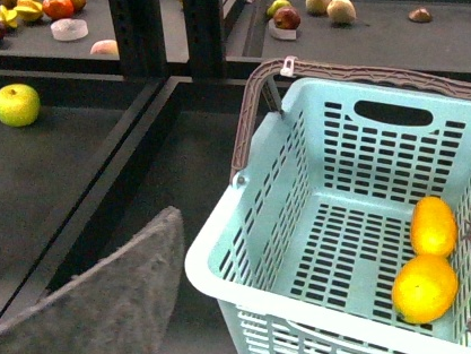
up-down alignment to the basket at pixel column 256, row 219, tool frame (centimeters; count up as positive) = -26.4
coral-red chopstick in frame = N
